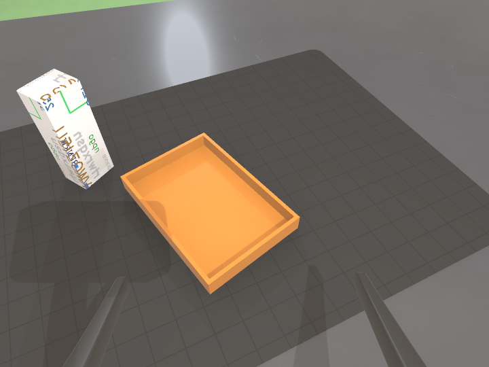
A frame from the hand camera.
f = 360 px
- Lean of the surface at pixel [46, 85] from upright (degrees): 90°
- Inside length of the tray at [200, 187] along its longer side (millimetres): 81mm
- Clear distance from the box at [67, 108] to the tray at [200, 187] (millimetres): 18mm
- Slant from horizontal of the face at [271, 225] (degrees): 0°
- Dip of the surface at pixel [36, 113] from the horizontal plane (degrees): 90°
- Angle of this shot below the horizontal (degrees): 49°
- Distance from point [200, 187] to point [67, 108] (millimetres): 80mm
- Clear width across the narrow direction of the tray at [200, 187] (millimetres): 54mm
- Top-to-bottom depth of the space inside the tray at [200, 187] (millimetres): 8mm
